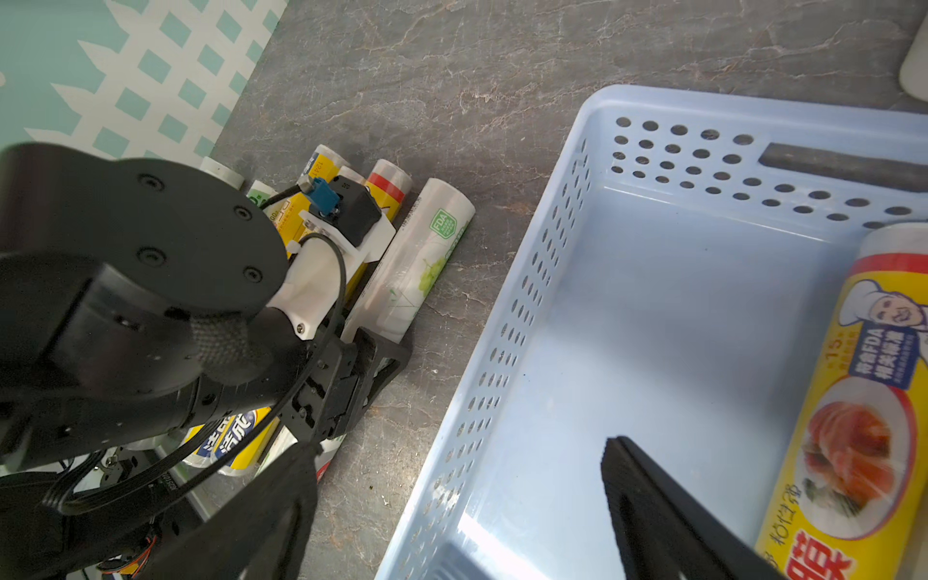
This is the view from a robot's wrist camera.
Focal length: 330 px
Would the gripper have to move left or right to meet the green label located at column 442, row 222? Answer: left
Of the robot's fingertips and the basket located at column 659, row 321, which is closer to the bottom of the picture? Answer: the robot's fingertips
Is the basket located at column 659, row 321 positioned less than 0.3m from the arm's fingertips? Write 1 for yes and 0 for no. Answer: 1
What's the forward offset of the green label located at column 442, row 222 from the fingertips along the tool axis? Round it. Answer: approx. 20cm
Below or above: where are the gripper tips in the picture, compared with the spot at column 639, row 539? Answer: above
